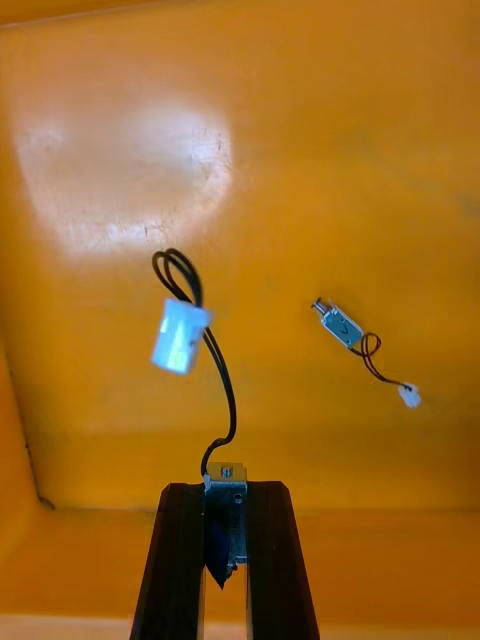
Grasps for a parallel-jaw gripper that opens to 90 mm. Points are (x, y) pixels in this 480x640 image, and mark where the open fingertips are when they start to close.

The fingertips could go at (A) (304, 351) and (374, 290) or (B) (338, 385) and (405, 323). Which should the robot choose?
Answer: A

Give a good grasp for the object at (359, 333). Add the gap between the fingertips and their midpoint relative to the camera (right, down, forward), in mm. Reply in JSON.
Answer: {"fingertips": [[315, 345], [365, 299]], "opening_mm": 34, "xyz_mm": [56, 7, 201]}

